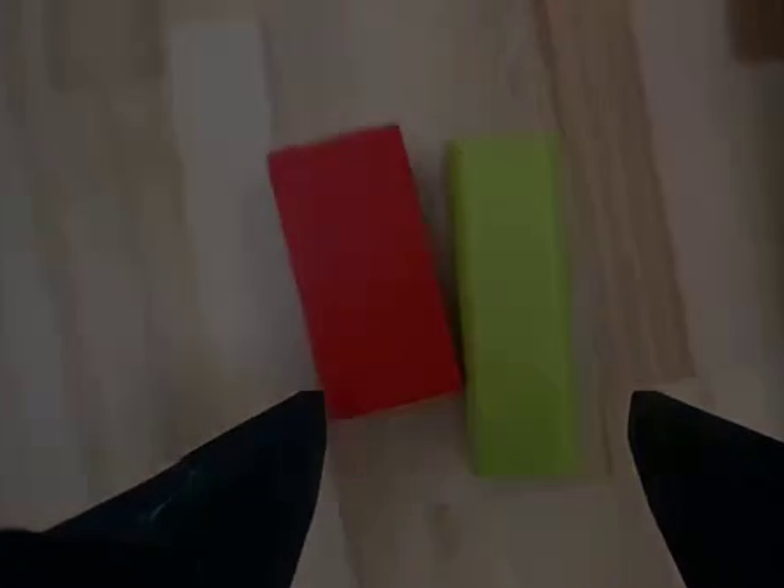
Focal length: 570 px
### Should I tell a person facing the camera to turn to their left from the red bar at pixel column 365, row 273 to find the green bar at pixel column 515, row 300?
yes

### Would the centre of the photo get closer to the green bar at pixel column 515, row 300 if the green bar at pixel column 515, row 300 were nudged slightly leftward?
yes

